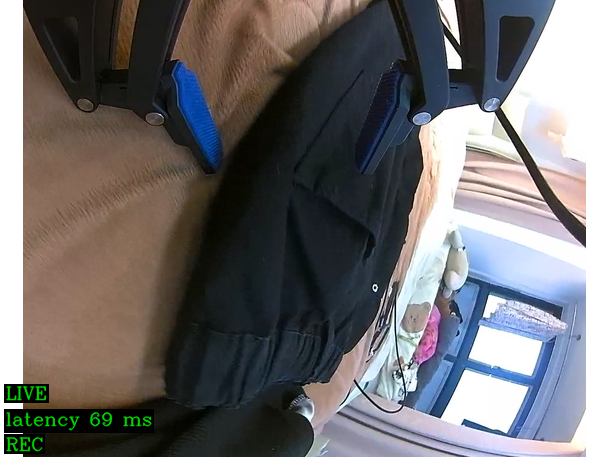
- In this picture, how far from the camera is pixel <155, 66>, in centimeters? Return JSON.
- {"answer_cm": 5.1}
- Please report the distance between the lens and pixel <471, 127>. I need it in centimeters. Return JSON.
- {"answer_cm": 122.7}
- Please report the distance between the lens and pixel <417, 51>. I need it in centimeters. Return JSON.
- {"answer_cm": 4.9}
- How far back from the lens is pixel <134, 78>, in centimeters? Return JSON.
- {"answer_cm": 5.2}
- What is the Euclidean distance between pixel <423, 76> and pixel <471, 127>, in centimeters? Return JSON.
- {"answer_cm": 160.6}
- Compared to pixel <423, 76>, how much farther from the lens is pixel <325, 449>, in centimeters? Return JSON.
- {"answer_cm": 106.1}
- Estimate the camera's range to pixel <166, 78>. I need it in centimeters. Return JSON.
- {"answer_cm": 5.7}
